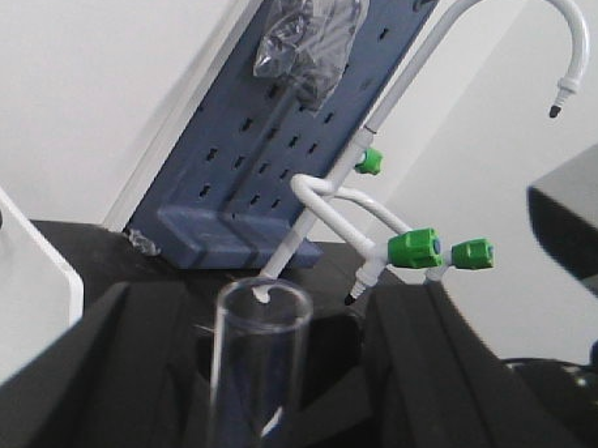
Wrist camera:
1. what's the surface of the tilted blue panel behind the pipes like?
Rows of small holes
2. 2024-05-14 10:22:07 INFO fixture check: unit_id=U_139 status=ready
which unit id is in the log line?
U_139
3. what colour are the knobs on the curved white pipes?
The knobs are green.
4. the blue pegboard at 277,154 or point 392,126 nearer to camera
the blue pegboard at 277,154
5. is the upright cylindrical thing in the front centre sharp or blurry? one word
Blurry
